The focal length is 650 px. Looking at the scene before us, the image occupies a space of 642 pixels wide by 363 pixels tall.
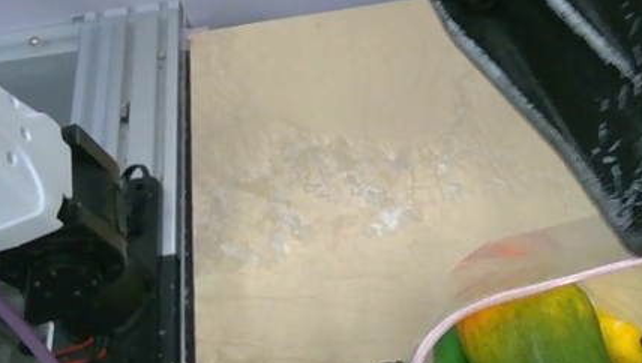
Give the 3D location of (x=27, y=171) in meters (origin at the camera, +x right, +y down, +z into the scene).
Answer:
(-0.140, -0.004, 0.338)

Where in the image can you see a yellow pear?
(623,347)

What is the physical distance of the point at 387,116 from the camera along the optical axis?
549 mm

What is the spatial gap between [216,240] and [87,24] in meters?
0.274

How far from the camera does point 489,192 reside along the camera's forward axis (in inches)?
19.44

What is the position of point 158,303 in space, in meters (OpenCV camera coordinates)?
(-0.113, 0.087, 0.479)

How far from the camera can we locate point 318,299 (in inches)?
18.50

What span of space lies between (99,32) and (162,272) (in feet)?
0.874

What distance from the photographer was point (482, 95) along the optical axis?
21.50 inches

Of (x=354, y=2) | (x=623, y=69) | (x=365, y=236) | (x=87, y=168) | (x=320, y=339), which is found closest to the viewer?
(x=623, y=69)

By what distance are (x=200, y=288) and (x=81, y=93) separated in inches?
8.91

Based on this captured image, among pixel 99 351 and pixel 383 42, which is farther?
pixel 383 42

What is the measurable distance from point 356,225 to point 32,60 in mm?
350

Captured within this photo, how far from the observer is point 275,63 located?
599 millimetres

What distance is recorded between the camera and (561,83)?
13.9 centimetres

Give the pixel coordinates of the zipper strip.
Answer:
(419, 360)

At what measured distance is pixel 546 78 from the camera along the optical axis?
142mm

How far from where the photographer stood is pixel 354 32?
1.992 ft

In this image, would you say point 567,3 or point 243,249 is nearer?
point 567,3
